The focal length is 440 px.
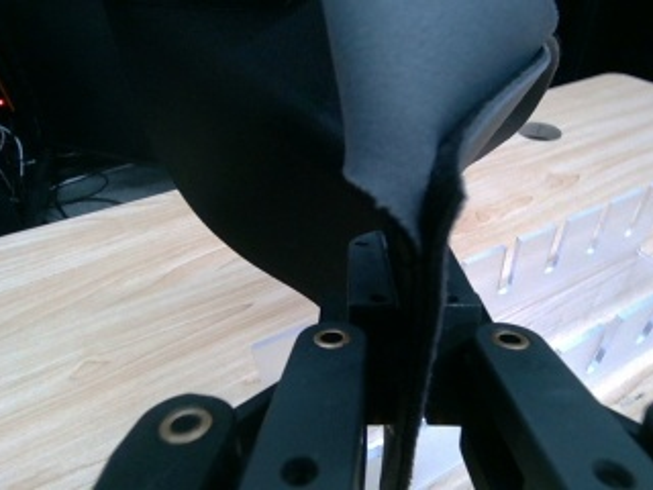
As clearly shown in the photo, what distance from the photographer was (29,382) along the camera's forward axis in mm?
266

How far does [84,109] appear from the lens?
146.6cm

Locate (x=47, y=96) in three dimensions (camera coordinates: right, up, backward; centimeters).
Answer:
(-90.3, 48.1, -147.9)

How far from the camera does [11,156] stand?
1.537m

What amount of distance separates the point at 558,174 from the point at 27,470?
0.457m

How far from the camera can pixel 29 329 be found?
0.298 meters

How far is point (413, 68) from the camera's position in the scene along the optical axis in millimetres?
62

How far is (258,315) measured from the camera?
29.6 centimetres

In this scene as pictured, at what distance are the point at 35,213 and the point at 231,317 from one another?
147.9cm

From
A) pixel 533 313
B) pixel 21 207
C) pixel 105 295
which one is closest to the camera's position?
pixel 533 313

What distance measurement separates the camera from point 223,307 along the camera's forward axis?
30.3cm

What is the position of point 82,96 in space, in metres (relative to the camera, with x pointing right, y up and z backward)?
(-0.769, 0.468, -1.434)

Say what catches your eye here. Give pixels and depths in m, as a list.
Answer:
- fabric (409, 131): 0.065 m

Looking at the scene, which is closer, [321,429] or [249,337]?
[321,429]

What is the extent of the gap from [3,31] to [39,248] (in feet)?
4.587

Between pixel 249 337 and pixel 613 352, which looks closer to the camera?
pixel 613 352

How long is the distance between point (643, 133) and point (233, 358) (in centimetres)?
49.8

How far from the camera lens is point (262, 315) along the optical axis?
0.296m
